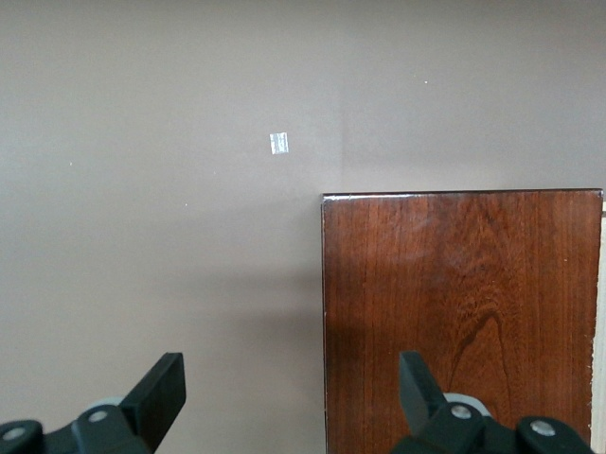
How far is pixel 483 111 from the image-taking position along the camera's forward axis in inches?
20.74

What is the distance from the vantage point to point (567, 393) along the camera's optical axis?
1.148 feet

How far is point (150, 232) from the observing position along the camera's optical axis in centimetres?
55.4

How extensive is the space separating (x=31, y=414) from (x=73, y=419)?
0.067 m

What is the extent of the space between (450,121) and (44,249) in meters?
0.641

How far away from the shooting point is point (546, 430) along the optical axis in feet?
0.308

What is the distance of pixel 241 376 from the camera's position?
1.879 ft

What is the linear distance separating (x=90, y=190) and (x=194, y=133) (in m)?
0.181

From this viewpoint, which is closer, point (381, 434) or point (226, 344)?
point (381, 434)

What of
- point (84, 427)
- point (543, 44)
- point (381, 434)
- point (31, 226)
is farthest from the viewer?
point (31, 226)

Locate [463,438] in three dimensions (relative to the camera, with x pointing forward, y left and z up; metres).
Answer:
(0.095, -0.041, -0.054)

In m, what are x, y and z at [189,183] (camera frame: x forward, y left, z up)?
(0.545, 0.173, 0.070)

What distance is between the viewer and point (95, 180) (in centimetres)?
54.7

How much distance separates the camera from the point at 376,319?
34.5 cm

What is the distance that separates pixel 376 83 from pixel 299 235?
0.810ft

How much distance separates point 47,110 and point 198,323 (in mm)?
390

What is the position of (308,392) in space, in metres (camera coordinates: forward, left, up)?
(0.573, -0.004, -0.252)

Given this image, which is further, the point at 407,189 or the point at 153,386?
the point at 407,189

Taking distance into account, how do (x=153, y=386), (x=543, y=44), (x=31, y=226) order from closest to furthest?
1. (x=153, y=386)
2. (x=543, y=44)
3. (x=31, y=226)

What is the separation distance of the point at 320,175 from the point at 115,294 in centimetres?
36.5

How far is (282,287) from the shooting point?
55.7cm

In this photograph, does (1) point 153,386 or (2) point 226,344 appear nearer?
(1) point 153,386

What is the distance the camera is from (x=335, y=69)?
0.524 metres
